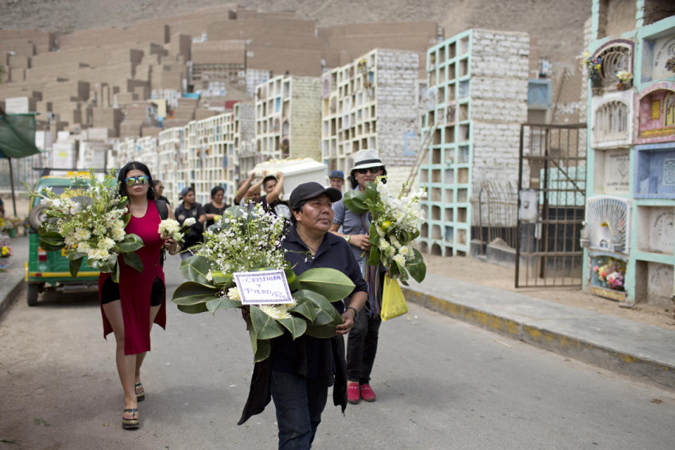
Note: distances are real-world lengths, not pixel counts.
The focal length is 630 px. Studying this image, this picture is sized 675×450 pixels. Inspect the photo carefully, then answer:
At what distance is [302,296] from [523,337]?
4805 mm

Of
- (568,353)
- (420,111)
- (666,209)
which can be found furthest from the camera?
(420,111)

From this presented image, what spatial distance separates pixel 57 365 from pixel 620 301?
705cm

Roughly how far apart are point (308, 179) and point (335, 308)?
675 centimetres

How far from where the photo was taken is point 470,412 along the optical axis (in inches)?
183

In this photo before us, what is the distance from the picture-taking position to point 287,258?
327cm

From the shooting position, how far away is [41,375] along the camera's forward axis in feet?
18.4

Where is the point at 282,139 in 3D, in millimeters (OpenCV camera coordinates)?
(-2155, -3336, 24641)

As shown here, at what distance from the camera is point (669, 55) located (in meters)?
7.84

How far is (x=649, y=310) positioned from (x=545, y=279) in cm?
242

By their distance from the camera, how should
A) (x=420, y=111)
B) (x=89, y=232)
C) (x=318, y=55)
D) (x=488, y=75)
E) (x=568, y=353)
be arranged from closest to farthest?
(x=89, y=232), (x=568, y=353), (x=488, y=75), (x=420, y=111), (x=318, y=55)

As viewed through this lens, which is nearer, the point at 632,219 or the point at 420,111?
the point at 632,219

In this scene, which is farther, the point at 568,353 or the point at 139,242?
the point at 568,353

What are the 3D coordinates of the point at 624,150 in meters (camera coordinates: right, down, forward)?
(4.00, -1.04, 8.80)

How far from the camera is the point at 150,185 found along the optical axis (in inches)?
186

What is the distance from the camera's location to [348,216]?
16.4 ft

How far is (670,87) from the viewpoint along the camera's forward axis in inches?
299

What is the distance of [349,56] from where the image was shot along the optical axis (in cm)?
7525

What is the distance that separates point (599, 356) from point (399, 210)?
2.99 meters

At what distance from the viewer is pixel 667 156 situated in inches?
313

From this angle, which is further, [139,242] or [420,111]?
[420,111]

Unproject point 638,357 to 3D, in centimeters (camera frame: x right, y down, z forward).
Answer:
(271, 119, 569)

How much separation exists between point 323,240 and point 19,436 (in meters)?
2.53
